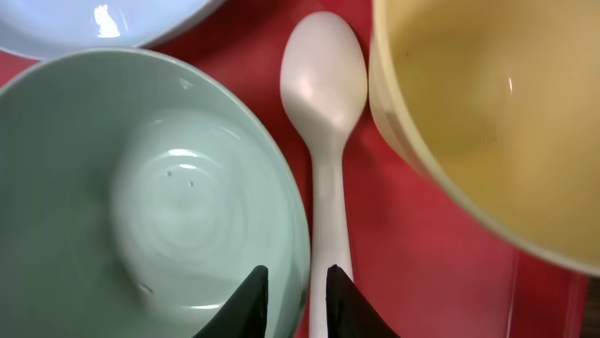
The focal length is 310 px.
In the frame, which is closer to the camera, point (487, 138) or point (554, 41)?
point (554, 41)

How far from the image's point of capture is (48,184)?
0.374 ft

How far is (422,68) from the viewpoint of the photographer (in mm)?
116

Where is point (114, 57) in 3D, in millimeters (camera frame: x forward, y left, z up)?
(91, 55, 33)

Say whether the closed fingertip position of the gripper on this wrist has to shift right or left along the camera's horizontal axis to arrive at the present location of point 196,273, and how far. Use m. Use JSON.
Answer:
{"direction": "left", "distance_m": 0.044}

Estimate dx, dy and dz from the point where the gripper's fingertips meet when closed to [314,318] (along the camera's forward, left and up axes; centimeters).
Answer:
(3.6, -0.8, -3.0)

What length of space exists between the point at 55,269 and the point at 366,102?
13.9 cm

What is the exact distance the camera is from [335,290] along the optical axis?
7.7 centimetres

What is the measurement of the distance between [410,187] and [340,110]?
4.3 centimetres

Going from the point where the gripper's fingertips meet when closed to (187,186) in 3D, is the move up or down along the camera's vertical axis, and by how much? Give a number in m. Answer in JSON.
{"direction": "up", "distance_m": 0.027}

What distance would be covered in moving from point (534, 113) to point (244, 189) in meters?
0.107

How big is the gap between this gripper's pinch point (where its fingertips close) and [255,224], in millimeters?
36

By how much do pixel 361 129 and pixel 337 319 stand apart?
3.03 inches

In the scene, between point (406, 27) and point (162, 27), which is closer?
point (406, 27)

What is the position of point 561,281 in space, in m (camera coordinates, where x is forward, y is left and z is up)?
(0.113, -0.099, -0.042)

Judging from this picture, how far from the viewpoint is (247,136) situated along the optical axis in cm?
11.4

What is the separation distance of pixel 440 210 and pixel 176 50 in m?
0.134

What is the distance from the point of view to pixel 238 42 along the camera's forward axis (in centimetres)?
13.1

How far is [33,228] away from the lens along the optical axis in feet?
0.370

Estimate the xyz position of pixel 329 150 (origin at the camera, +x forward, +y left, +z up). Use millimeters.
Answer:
(123, -13, 7)

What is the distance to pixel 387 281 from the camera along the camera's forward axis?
0.130m

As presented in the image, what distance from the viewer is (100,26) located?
0.136 m

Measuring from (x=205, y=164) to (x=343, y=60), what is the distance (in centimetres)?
7.0

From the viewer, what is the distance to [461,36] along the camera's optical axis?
0.109 meters
